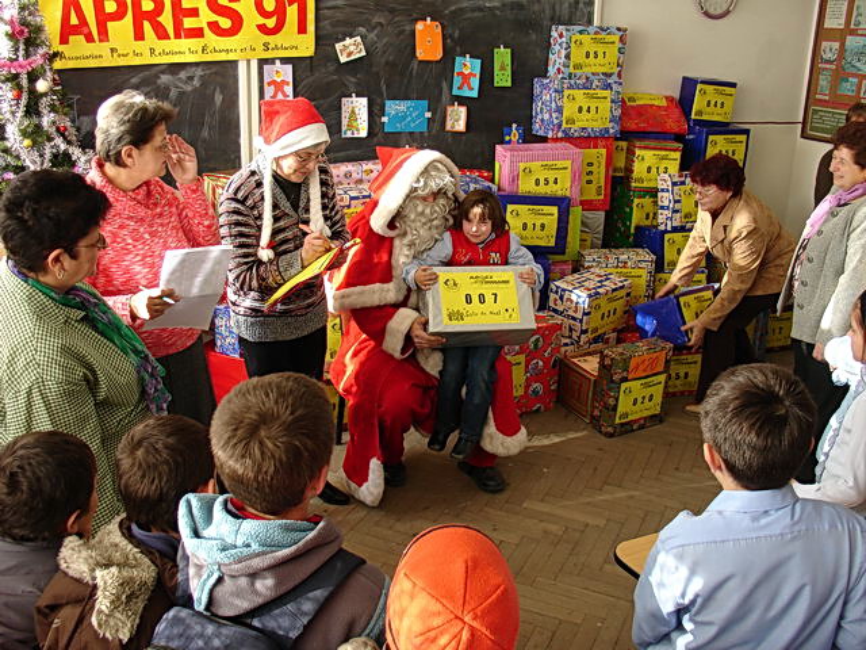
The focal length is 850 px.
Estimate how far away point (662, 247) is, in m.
5.605
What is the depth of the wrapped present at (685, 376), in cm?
504.7
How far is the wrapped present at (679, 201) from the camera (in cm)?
557.4
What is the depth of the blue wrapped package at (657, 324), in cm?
492.2
